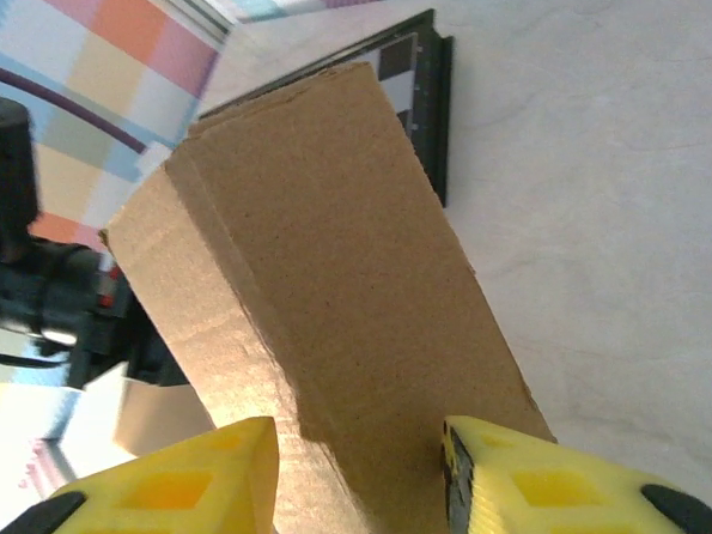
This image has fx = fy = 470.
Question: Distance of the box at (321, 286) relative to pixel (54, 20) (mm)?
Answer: 743 millimetres

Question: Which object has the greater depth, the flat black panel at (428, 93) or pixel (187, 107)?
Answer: pixel (187, 107)

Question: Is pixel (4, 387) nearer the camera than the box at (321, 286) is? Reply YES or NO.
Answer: NO

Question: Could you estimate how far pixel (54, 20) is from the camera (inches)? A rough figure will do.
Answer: 24 inches

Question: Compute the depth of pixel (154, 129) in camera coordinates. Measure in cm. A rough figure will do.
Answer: 75 centimetres

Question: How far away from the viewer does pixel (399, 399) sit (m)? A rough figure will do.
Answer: 0.09 metres

